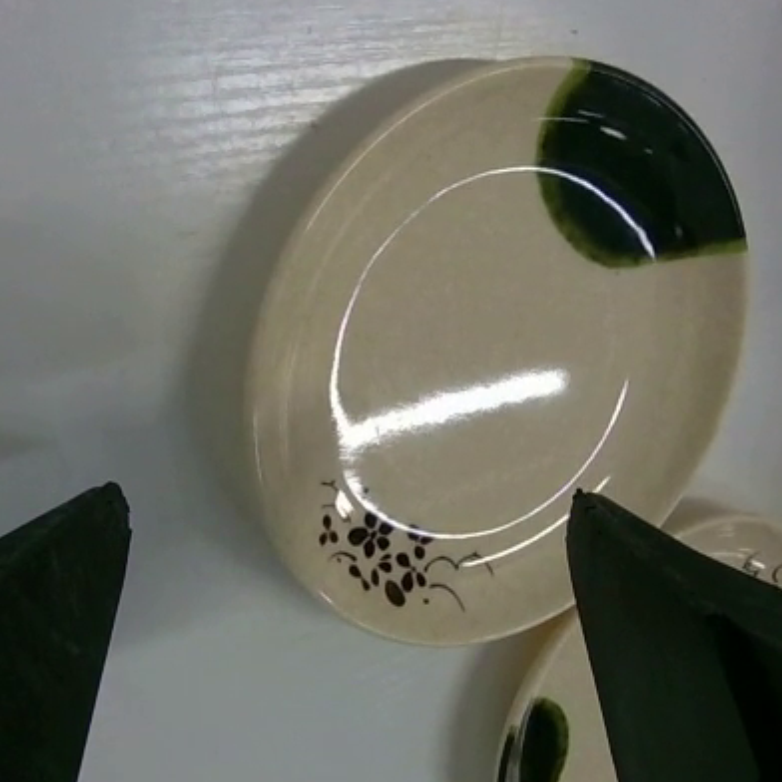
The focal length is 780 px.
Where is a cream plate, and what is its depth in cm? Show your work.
Location: (501, 328)
Endpoints: (343, 616), (647, 84)
Apparent size = √((647 − 343)² + (616 − 84)²) = 613 px
True size ≈ 14.8 cm
Distance = focal length × true size ÷ apparent size = 780 × 14.8 ÷ 613 = 18.8 cm
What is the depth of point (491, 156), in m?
0.186
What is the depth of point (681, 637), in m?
0.093
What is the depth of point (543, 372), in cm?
21.8
